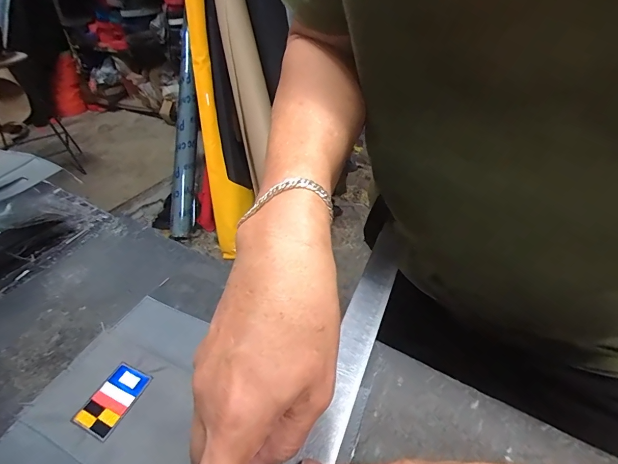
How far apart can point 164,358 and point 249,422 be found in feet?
0.506

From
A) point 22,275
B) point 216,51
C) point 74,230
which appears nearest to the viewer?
point 22,275

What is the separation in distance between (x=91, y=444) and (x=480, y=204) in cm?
35.0

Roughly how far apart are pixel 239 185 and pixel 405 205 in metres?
1.470

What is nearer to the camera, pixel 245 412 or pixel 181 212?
pixel 245 412

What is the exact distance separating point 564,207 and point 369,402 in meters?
0.195

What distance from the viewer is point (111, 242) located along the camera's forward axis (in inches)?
15.53

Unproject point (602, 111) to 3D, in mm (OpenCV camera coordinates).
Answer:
(164, -68, 214)

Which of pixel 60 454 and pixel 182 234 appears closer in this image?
pixel 60 454

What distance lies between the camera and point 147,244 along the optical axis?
0.392 m

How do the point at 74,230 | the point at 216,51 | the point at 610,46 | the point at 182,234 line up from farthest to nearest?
the point at 182,234 → the point at 216,51 → the point at 74,230 → the point at 610,46

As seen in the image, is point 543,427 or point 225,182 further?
point 225,182

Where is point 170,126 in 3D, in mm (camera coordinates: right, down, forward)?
(-1019, -776, 2447)

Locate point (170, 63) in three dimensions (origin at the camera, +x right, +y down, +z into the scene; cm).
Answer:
(-85.5, -103.7, 206.1)

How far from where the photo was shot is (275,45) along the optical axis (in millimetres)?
1667

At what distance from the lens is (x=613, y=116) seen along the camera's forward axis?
0.693 ft

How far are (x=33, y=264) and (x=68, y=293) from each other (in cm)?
7.6

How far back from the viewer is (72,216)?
17.30 inches

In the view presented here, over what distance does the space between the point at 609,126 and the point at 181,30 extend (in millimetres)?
2131

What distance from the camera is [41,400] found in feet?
0.785

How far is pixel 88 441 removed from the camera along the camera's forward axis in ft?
0.743

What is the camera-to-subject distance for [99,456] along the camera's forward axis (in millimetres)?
222

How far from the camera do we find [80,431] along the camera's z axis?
230 mm
